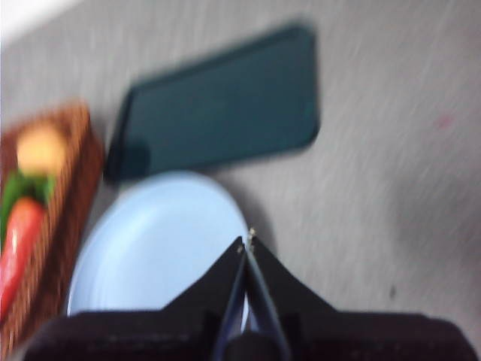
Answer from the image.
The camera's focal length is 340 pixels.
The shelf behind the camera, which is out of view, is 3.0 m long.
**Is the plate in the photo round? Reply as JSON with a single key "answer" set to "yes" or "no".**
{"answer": "yes"}

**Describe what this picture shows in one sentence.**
A robot gripper is seen above a grey surface with a pale blue plate, a dark rectangular tray and a brown basket holding red, green and orange items that look like vegetables.

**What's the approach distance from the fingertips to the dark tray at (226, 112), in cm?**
25.8 cm

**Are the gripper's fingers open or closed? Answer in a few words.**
They are closed.

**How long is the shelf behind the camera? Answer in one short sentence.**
The shelf is 3.0 m long.

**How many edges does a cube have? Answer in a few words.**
Twelve edges.

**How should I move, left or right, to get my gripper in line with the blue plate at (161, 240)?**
Left

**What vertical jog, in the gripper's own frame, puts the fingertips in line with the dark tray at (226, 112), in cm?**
0.8 cm up

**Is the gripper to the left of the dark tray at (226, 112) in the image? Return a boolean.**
False

